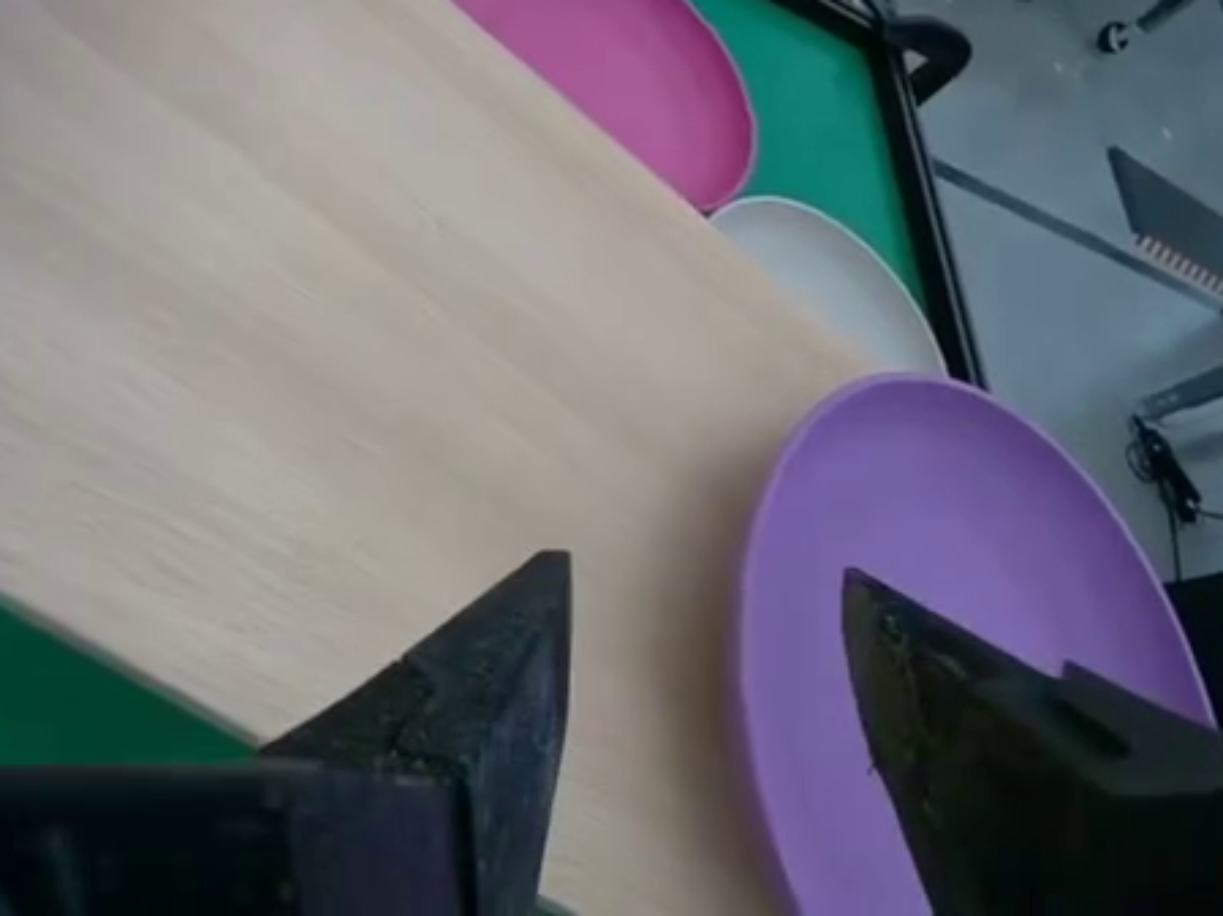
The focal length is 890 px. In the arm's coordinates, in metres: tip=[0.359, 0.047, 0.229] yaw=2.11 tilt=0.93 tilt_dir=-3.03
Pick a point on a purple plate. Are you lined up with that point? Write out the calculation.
Purple plate: at (922, 493)
Where the gripper would land if lowered vertically: (446, 695)
Gap right in the image ≈ 0.152 m
Gap up in the image ≈ 0.075 m
Image right, in the arm's axes = (cos(yaw), sin(yaw)) = (cos(2.11), sin(2.11)) = (-0.513, 0.858)
Image up, in the arm's axes = (-sin(yaw), cos(yaw)) = (-0.858, -0.513)
Move = gap right × image right + gap up × image up = 0.152 × (-0.513, 0.858) + 0.075 × (-0.858, -0.513) = (-0.142, 0.092) m
Goal = tip + move = (0.359, 0.047) + (-0.142, 0.092) = (0.217, 0.139) m
Length of the move = √((-0.142)² + 0.092²) = 0.169 m
Lined up (within 0.02 m)? 0.169 ≥ 0.02, so no
